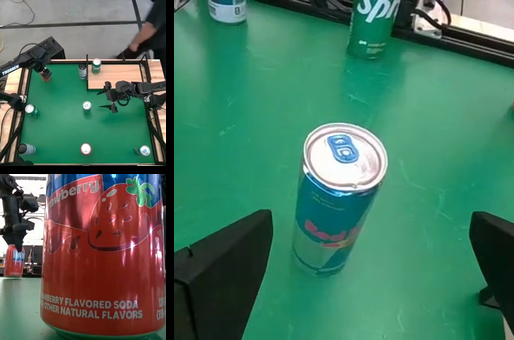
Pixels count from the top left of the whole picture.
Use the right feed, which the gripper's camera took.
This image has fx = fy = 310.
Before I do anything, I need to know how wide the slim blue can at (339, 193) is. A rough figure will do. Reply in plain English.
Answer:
In reality, the slim blue can at (339, 193) is 2 inches wide.
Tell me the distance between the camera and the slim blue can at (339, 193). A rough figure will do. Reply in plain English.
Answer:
The distance from the camera to the slim blue can at (339, 193) is 7 inches.
